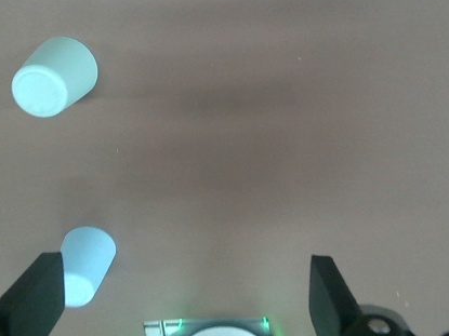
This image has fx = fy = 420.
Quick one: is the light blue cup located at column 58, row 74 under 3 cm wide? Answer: nope
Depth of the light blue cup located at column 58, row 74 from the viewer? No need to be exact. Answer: I'd estimate 0.42 m.
